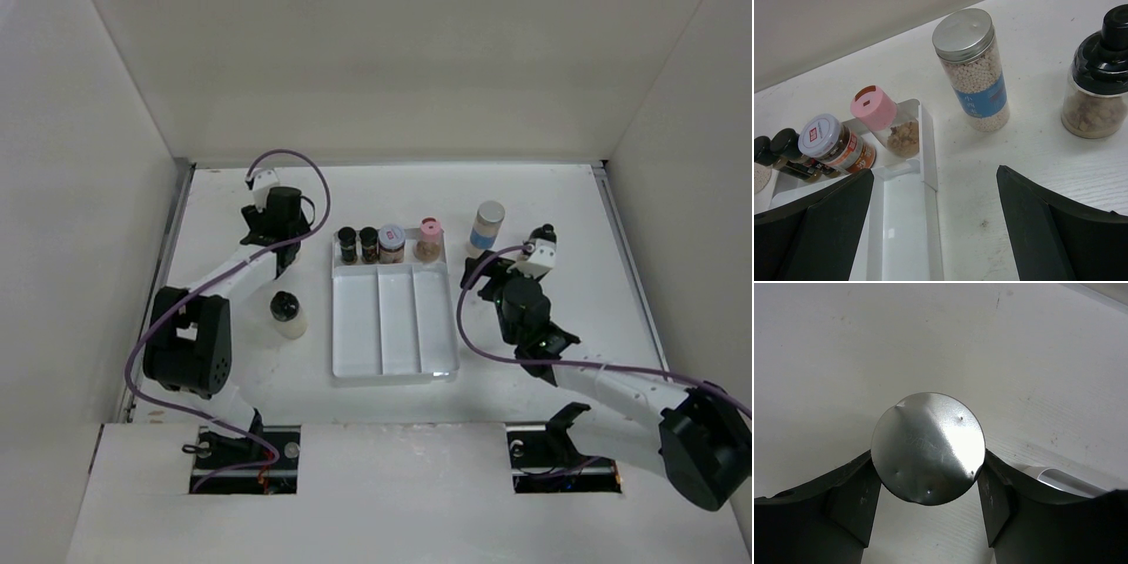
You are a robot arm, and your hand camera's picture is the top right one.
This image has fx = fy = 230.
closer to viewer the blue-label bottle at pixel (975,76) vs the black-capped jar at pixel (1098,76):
black-capped jar
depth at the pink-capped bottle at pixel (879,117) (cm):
27.3
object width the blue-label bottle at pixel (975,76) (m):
0.055
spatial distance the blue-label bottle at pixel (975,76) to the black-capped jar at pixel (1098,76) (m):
0.106
